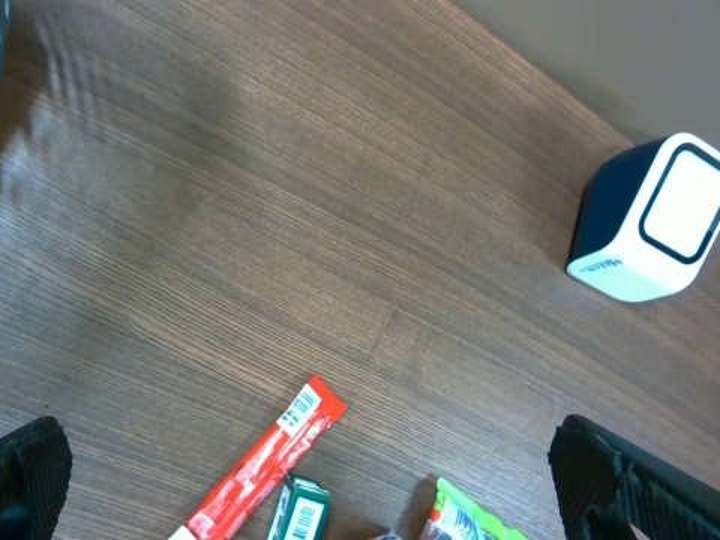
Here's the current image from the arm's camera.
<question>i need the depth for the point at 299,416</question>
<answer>~324 mm</answer>
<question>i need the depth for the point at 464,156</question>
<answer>~428 mm</answer>
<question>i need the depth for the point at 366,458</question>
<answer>~348 mm</answer>
